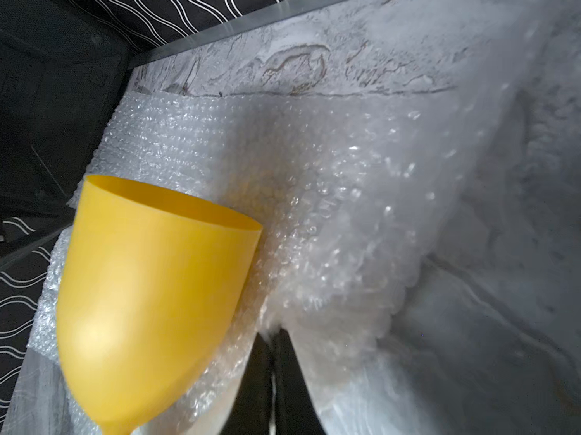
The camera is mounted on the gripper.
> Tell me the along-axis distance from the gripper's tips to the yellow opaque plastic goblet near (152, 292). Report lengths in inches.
0.4
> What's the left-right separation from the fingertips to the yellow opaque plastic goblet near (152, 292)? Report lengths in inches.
1.9 left
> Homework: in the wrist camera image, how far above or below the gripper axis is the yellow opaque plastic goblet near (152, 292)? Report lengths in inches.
0.6 up
